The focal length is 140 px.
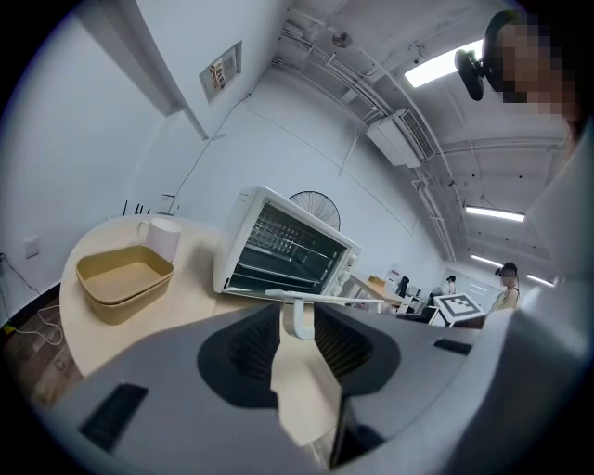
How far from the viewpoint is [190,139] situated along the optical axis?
1037 millimetres

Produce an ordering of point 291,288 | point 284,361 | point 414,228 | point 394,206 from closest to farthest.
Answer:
point 284,361
point 291,288
point 394,206
point 414,228

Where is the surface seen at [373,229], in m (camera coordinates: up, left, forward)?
(0.133, -1.427, 2.430)

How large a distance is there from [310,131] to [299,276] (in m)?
2.084

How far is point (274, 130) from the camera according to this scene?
5.137 feet

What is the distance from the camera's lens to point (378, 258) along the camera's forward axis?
2.617 metres

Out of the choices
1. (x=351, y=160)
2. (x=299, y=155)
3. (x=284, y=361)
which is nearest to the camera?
(x=284, y=361)

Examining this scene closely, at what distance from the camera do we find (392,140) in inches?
64.59

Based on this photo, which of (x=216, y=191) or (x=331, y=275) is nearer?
(x=331, y=275)

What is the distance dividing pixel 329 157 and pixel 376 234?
1.640 meters

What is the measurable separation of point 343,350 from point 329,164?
221.6 cm

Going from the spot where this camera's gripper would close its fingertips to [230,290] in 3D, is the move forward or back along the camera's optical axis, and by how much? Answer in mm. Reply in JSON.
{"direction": "forward", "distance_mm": 179}

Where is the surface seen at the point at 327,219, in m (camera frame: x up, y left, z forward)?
(0.193, -0.332, 1.529)

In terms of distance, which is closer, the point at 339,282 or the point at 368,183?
the point at 339,282

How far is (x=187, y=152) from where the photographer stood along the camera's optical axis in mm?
1104

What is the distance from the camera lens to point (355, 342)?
0.200 feet

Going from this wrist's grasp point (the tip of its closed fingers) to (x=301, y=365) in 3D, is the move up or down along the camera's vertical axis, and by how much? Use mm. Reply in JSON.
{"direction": "down", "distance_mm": 190}

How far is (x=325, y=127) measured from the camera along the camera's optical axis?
176.3 centimetres

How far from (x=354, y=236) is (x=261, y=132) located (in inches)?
82.84

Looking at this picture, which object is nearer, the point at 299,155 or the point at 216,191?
the point at 216,191

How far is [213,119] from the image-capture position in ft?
3.615

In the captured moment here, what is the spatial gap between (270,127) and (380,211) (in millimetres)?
2329

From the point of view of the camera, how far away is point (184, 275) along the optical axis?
282 mm

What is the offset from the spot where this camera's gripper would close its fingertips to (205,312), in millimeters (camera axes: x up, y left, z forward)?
(-94, 186, 115)

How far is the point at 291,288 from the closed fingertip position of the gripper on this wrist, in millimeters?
359

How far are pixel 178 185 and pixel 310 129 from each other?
6.097 ft

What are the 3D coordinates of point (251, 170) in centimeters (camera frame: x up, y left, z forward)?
(82.1, 56.9, 158.4)
